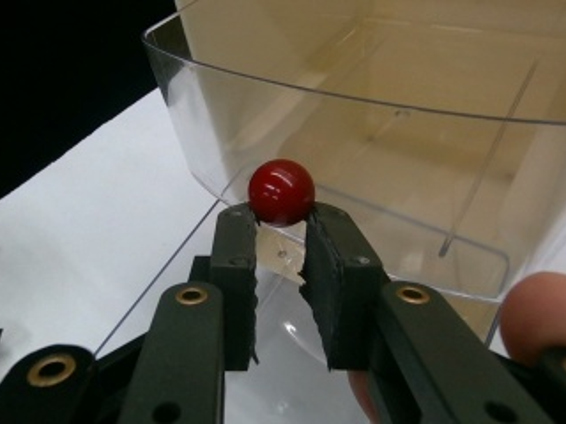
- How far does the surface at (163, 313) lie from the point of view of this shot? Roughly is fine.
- roughly 0.07 meters
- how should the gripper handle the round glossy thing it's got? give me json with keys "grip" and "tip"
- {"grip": "gentle but steady, centred between both jaws", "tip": "it's smooth and round, so move slowly so it doesn't slip or roll away"}
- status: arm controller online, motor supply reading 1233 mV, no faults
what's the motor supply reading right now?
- 1233 mV
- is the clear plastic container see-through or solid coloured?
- see-through
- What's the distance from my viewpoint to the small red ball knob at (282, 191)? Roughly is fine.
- roughly 0.11 meters
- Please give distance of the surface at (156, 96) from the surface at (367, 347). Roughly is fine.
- roughly 0.40 meters
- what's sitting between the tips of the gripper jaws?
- a shiny red ball
